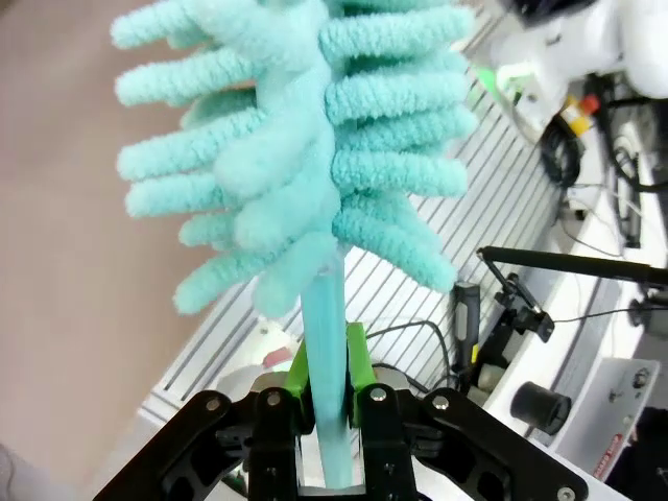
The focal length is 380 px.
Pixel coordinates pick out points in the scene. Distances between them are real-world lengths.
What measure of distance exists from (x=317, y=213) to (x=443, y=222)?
0.603 m

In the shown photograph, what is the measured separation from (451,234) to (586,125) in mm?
450

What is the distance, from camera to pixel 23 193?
0.279m

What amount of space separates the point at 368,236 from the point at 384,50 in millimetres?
44

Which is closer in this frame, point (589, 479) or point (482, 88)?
point (589, 479)

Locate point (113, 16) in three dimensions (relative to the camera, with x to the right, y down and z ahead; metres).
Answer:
(-0.231, -0.250, 0.288)

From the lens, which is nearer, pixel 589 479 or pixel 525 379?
pixel 589 479

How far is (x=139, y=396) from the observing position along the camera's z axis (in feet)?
1.152

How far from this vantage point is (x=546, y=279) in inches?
28.17

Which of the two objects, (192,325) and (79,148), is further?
(192,325)

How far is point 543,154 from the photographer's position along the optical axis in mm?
757

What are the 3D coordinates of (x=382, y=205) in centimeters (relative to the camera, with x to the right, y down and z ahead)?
(1.2, -1.3, 9.5)

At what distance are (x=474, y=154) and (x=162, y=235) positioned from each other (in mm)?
569

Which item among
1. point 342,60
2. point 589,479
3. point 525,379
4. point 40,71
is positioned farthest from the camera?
point 525,379

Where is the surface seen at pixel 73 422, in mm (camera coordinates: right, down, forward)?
(-290, 184, 320)

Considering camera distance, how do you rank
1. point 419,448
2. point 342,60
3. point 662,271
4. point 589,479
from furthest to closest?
point 589,479, point 662,271, point 419,448, point 342,60

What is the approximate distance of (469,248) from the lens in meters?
0.689

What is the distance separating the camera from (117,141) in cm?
31.6

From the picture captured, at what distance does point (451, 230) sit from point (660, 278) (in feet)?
1.297

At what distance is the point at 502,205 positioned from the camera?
0.714 m

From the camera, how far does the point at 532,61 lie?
1.880 feet

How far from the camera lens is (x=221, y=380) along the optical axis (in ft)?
1.720

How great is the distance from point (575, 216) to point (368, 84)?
0.862m
